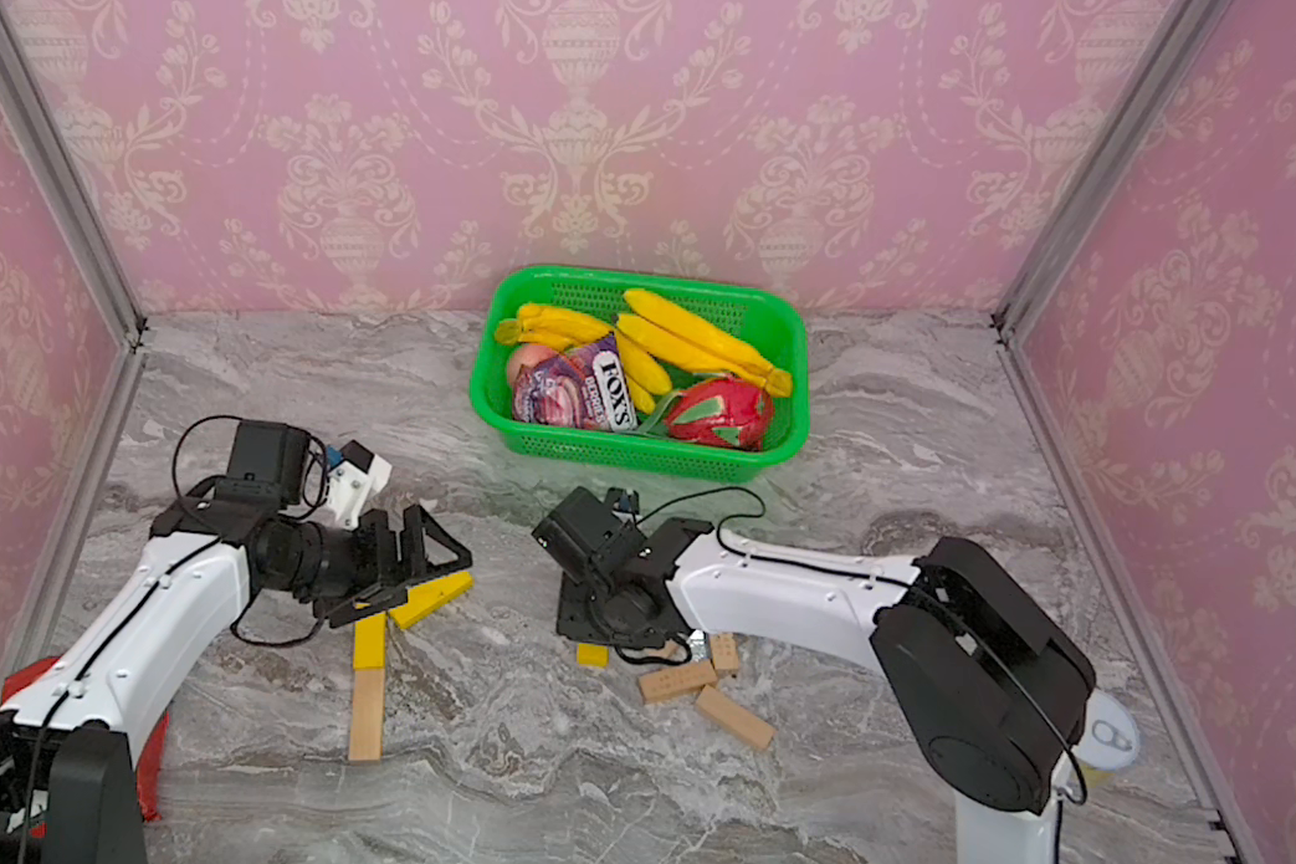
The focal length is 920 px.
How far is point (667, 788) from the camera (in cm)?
85.3
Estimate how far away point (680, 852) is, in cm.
82.0
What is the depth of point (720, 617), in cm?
64.6
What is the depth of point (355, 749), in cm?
86.9
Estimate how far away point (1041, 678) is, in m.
0.52
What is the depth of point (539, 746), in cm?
87.9
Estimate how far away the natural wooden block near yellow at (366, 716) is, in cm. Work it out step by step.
True size ≈ 8.6 cm
Opposite edges: (366, 669), (366, 762)
Size in the image = 762 - 669 = 93 px
Depth = focal length · true size / size in the image = 920 · 8.6 / 93 = 85.1 cm
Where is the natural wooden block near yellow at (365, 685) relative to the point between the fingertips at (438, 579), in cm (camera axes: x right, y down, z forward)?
-7.7, 11.6, 6.8
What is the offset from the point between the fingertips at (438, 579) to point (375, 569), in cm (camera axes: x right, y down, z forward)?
-4.1, -2.6, -9.7
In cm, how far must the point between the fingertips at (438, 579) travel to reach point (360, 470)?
12.3
